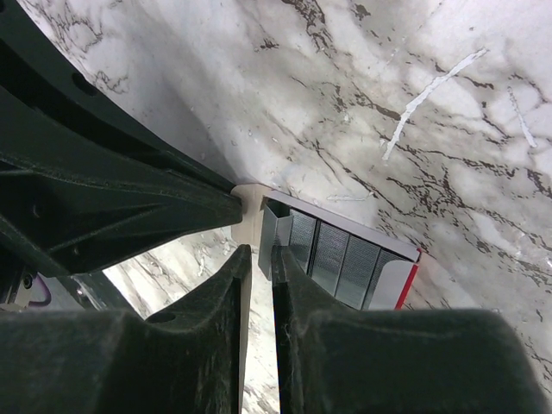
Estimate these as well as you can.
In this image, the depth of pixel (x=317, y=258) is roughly 15.2 cm.
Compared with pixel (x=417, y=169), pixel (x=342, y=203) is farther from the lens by 2.3 cm.
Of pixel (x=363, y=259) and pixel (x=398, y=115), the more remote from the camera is pixel (x=363, y=259).
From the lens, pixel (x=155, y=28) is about 15.1 cm away.
